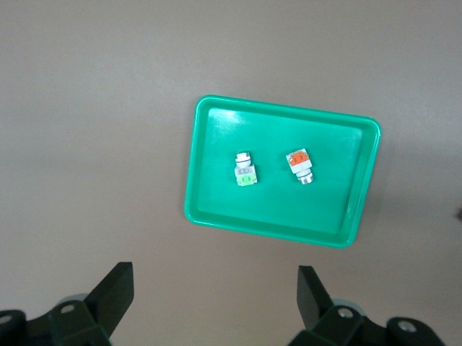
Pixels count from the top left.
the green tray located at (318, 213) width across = 33.8 cm
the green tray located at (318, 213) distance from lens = 55.9 cm
